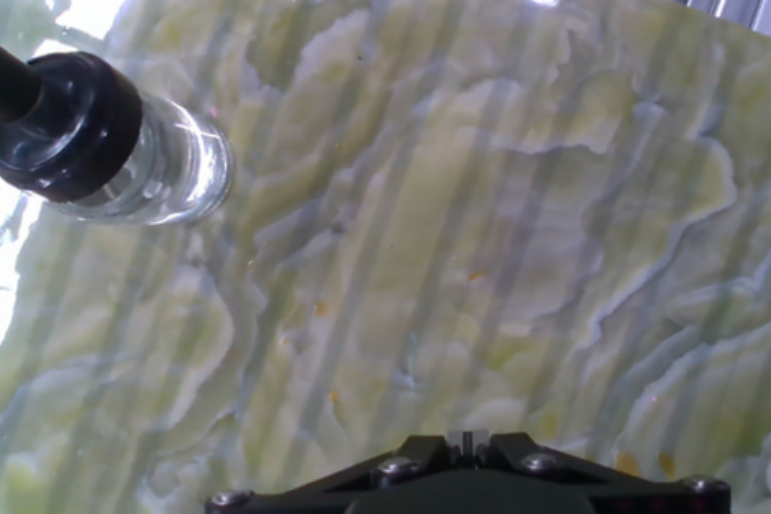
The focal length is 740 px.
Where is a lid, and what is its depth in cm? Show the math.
Pixel: (59, 104)
Edge pixels: (24, 189), (52, 54)
Size in pixels = sqrt((52 - 24)^2 + (189 - 54)^2) = 138 px
Real size: about 5.6 cm
Distance = focal length * real size / size in pixels = 740 * 5.6 / 138 = 30.0 cm
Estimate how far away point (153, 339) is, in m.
0.421
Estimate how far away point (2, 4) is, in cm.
41.5
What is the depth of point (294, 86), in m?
0.418
